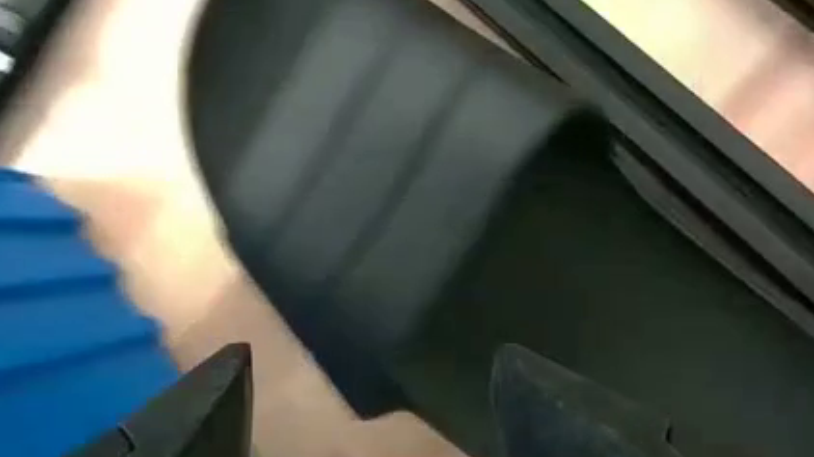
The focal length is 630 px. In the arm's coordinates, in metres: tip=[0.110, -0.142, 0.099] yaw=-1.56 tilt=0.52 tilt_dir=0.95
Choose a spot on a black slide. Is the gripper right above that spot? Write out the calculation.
Black slide: at (454, 226)
Where the gripper would land: (478, 313)
Error right in the image ≈ -0.003 m
Error up in the image ≈ 0.024 m
Image right, in the arm's axes = (cos(yaw), sin(yaw)) = (cos(-1.56), sin(-1.56)) = (0.011, -1.000)
Image up, in the arm's axes = (-sin(yaw), cos(yaw)) = (1.000, 0.011)
Move = error right × image right + error up × image up = -0.003 × (0.011, -1.000) + 0.024 × (1.000, 0.011) = (0.024, 0.003) m
Target = tip + move = (0.110, -0.142) + (0.024, 0.003) = (0.134, -0.139) m
Length of the move = √(0.024² + 0.003²) = 0.024 m
Lined up (within 0.02 m)? 0.024 ≥ 0.02, so no
